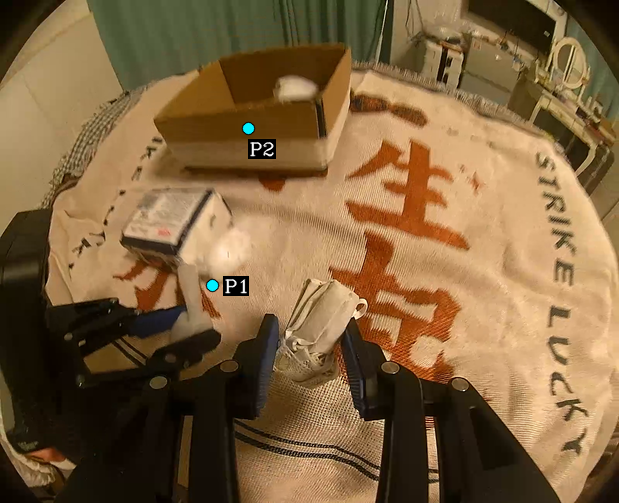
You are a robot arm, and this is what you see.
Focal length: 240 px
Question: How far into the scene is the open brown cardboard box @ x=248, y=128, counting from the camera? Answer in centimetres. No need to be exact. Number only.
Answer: 21

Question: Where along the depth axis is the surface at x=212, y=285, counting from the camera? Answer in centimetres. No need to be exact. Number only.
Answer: 22

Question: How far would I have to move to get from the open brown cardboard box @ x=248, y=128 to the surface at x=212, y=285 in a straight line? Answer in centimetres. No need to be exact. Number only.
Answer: 16

